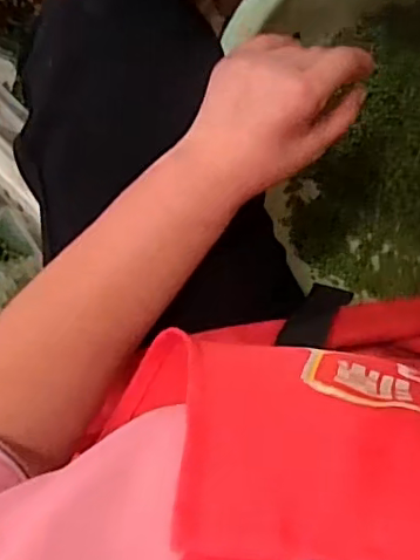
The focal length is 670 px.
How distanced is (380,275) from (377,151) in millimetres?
125

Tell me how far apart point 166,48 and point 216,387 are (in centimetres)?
27.8

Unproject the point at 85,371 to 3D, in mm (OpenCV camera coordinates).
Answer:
(-66, 47, 359)

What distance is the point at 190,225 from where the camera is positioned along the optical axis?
14.92 inches

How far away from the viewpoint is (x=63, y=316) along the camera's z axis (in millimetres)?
363

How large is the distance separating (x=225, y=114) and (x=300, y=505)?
0.238 meters

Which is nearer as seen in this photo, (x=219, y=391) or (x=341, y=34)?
(x=219, y=391)

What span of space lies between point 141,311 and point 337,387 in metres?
0.126

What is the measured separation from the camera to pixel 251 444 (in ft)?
0.799

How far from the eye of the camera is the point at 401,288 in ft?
2.187

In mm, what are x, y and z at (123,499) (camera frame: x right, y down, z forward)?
(-28, 71, 226)

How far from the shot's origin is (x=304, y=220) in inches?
26.03

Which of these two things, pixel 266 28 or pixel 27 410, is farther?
pixel 266 28

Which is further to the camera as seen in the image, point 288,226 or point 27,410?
point 288,226

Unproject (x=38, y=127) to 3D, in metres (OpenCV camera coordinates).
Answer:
(-0.111, -0.100, 0.426)

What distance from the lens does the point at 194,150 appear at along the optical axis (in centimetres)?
39.2

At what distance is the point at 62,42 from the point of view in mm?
414

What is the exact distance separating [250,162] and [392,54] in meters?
0.314

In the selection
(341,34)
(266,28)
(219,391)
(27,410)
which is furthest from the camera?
(341,34)

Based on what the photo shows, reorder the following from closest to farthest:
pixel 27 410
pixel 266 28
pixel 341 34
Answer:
pixel 27 410, pixel 266 28, pixel 341 34

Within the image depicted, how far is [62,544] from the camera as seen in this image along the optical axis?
209 mm

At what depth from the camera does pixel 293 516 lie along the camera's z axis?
8.75 inches

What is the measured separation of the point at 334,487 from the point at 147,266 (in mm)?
180
